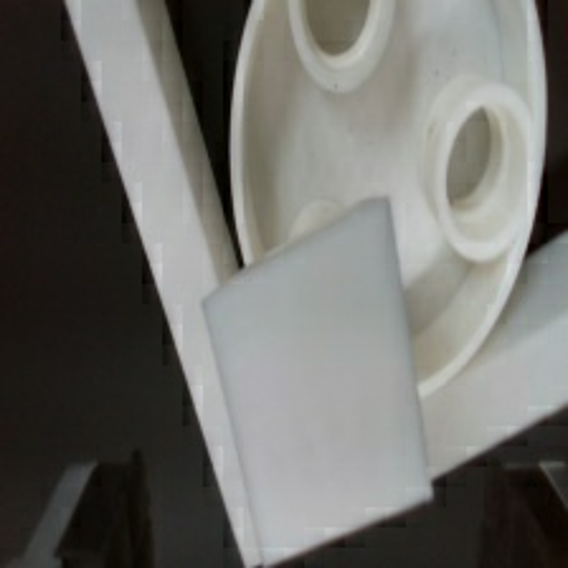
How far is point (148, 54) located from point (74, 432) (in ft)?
0.38

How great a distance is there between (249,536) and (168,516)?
2.15 inches

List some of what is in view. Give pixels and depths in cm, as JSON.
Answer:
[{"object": "leg", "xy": [318, 394], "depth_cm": 7.7}, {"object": "rail", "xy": [158, 178], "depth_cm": 13.2}, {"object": "seat", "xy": [381, 128], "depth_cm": 14.9}]

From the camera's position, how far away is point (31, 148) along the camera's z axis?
0.16m

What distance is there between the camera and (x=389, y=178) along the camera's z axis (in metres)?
0.15

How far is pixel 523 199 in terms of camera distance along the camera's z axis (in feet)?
0.43

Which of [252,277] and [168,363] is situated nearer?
[252,277]

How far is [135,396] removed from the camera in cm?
18.3

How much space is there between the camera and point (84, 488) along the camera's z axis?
0.07 meters

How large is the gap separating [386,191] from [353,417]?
8.7 centimetres

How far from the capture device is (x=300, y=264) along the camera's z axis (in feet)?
0.23

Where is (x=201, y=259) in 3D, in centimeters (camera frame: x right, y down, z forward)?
(-3.0, -0.4, 13.8)

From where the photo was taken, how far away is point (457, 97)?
0.13m

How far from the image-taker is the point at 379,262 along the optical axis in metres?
0.07

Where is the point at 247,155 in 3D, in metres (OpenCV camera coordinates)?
(-0.014, -0.024, 0.141)

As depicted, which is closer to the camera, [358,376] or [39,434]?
[358,376]

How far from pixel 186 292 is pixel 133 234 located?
42 mm

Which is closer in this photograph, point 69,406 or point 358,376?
point 358,376
